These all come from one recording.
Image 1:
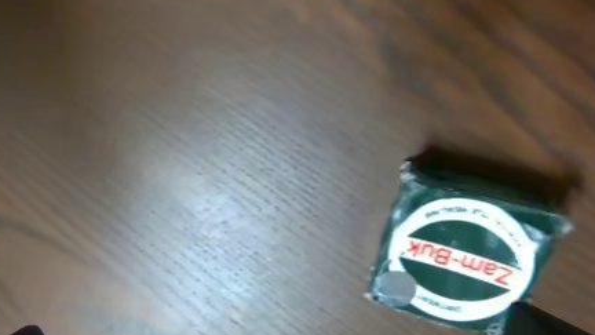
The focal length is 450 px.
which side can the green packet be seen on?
Right.
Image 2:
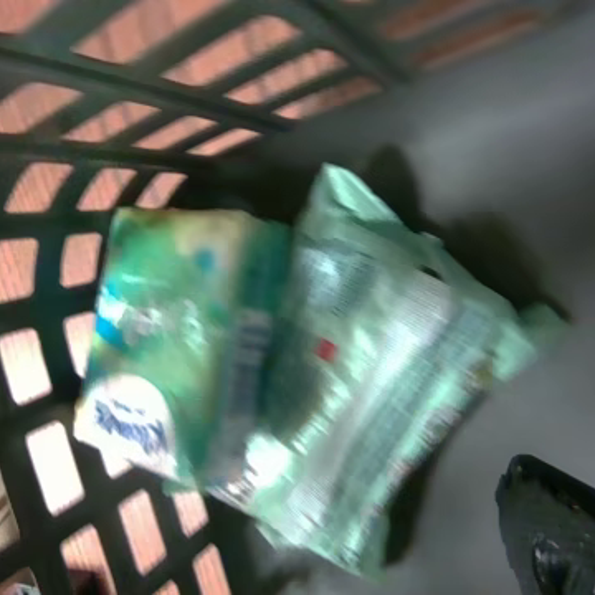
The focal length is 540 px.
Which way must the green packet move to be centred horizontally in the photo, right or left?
Right.
